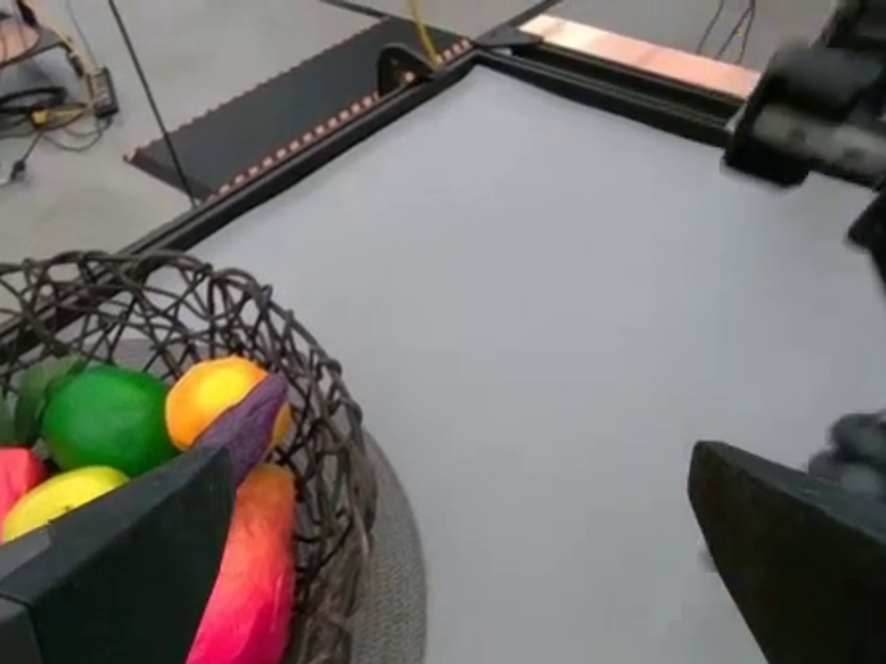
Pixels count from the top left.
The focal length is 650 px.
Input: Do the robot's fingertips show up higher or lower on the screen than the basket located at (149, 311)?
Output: The robot's fingertips are lower in the photo.
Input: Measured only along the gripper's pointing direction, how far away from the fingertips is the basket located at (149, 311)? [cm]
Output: Still 25.0 cm.
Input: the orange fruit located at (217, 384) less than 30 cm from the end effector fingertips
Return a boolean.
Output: true
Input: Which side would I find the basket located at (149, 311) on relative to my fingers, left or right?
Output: I'd say left.
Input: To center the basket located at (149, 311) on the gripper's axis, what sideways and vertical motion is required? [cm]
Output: Go 15.1 cm left and 3.9 cm down.
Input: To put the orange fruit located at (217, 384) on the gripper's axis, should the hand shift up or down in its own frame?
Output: Go down.
